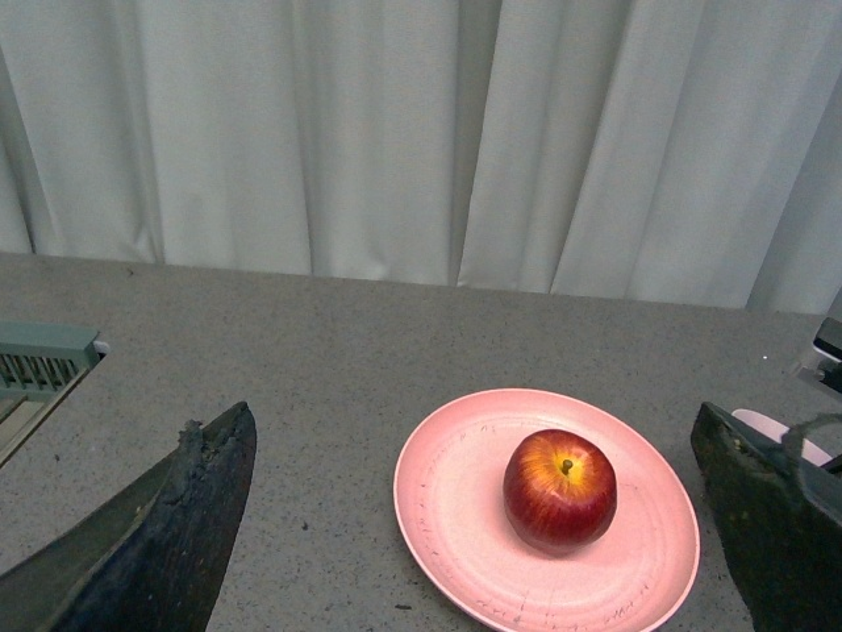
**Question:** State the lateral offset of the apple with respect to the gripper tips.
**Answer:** right: 0.083 meters

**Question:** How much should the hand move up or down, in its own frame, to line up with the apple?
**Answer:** down: 0.198 meters

